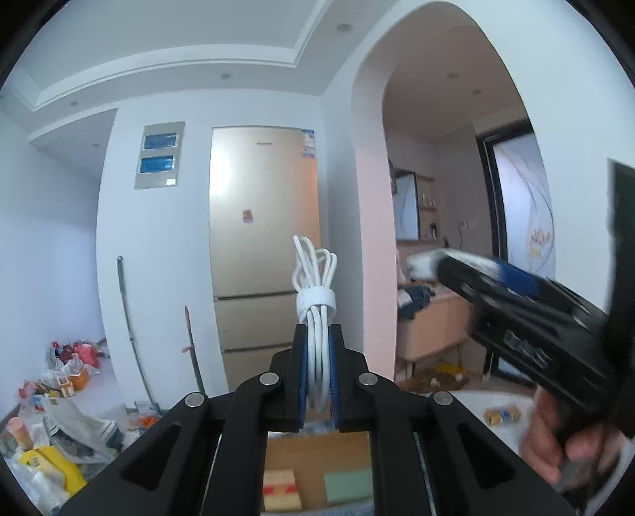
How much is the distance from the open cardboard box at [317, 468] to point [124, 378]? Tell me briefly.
I get 1.73 m.
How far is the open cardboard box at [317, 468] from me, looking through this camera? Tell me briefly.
It's 0.34 m away.
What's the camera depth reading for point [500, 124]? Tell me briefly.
I'd estimate 1.36 m.
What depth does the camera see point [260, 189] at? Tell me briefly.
Roughly 1.06 m.
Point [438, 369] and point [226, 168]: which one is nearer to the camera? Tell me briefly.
Pretty sure it's point [226, 168].
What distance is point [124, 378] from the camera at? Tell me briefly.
About 1.23 m.
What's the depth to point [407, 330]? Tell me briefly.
Maybe 1.47 m.
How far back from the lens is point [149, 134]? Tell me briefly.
I'd estimate 1.25 m.
